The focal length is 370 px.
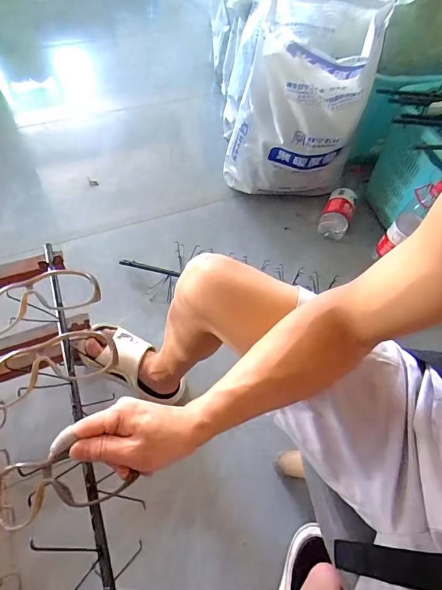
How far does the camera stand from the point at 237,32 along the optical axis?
4.761ft

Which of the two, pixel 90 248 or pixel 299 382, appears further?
pixel 90 248

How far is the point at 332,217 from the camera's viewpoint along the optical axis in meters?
1.07

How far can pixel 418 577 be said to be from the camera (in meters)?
0.38

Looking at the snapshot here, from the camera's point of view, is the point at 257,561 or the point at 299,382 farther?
the point at 257,561

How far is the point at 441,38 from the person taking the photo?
1.10m

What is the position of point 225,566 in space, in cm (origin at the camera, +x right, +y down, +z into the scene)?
(0.8, 49.7, 70.5)

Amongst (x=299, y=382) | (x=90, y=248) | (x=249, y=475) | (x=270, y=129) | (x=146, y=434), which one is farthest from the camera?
(x=90, y=248)

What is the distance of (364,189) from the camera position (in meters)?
1.21

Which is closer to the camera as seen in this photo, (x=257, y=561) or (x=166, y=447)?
(x=166, y=447)

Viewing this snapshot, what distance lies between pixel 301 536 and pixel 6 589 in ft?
1.58

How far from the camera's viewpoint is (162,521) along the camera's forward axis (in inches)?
28.38

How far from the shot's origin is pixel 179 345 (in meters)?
0.60

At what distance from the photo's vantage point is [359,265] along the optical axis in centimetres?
106.5

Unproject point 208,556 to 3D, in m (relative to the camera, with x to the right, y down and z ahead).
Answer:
(-0.024, 0.482, 0.709)

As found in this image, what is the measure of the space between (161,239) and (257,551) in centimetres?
77.8

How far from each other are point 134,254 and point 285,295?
2.232 feet

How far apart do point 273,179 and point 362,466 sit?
815 mm

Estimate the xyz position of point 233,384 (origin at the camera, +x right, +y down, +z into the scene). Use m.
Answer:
(0.012, 0.094, 0.394)

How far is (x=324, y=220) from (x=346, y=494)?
77.6 cm

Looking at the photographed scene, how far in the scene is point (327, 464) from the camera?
0.48 metres

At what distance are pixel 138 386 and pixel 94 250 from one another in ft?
1.48

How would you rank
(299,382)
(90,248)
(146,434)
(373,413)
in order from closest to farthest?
1. (146,434)
2. (299,382)
3. (373,413)
4. (90,248)
